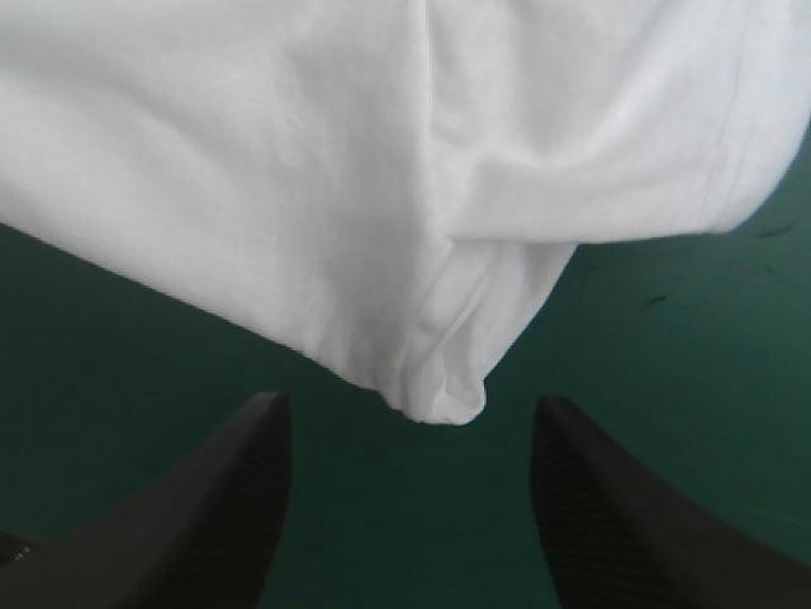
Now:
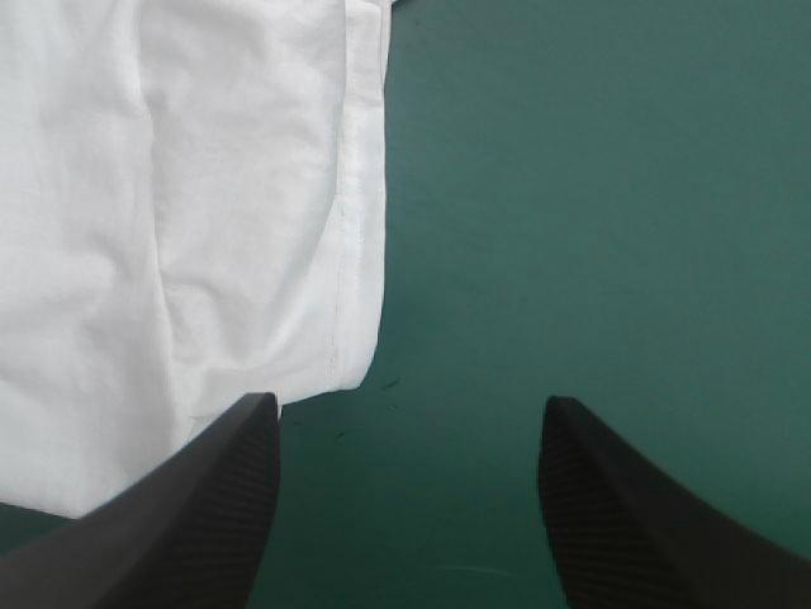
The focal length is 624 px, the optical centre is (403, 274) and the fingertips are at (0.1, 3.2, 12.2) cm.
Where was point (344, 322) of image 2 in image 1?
[748, 105]
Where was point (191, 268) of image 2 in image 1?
out of view
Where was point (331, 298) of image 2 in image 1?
[728, 53]
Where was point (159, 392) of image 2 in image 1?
[400, 185]
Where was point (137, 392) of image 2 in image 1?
[363, 179]
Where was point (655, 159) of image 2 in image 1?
out of view
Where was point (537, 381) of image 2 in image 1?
out of view
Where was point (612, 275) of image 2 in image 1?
out of view
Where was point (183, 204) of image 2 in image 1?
out of view
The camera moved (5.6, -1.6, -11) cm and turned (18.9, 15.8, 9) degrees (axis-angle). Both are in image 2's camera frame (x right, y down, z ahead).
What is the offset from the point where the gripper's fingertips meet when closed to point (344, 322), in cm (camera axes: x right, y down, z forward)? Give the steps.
Match in image 1: (748, 105)
Lens distortion: small
Without the rotation = (748, 105) rotated by (-18.9, -15.8, -9) degrees = (529, 289)
Parallax in x = 529 - 344 = 185 px
Pixels from centre = 529 - 403 = 126 px
Depth = (focal length * move right - pixels from centre * move ahead) / parallax = (624 * 5.6 - 126 * (-11)) / 185 = (3494.4 - (-1386)) / 185 = 4880.4 / 185 = 26.4 cm
Right of the camera = (x - centre x) * depth / focal length = (344 - 403) * 26.4 / 624 = -2.5 cm
Down from the camera = (y - centre y) * depth / focal length = (322 - 274) * 26.4 / 624 = 2.0 cm
Offset = (right, down, depth) - fingertips = (-2.5, 2.0, 26.4) - (0.1, 3.2, 12.2) = (-2.6, -1.2, 14.2) cm
Between the fingers? no
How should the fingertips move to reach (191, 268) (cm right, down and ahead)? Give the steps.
Match in image 1: out of view, so can't triangulate
Depth: about 25.5 cm
Right of the camera = (x - centre x) * depth / focal length = (191 - 403) * 25.5 / 624 = -8.7 cm
Down from the camera = (y - centre y) * depth / focal length = (268 - 274) * 25.5 / 624 = -0.2 cm
Offset = (right, down, depth) - fingertips = (-8.7, -0.2, 25.5) - (0.1, 3.2, 12.2) = (-8.8, -3.4, 13.3) cm
Between the fingers? no
